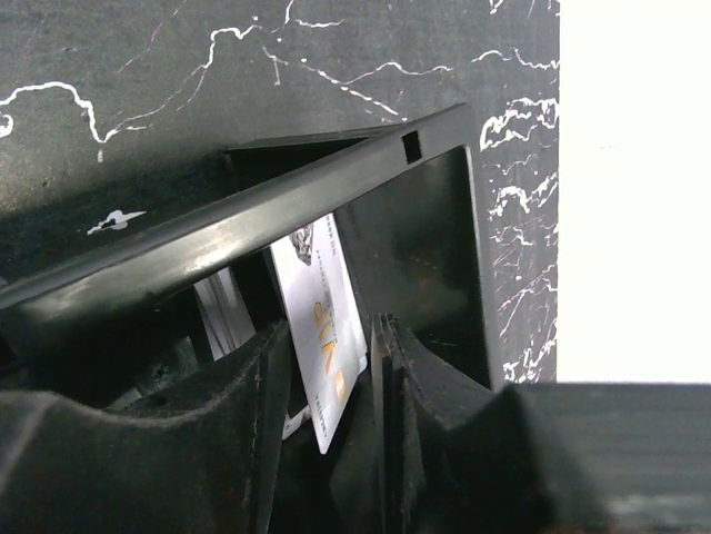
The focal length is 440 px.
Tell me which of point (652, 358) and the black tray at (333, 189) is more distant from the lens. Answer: point (652, 358)
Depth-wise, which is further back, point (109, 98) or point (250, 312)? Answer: point (250, 312)
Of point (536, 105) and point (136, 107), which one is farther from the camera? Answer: point (536, 105)
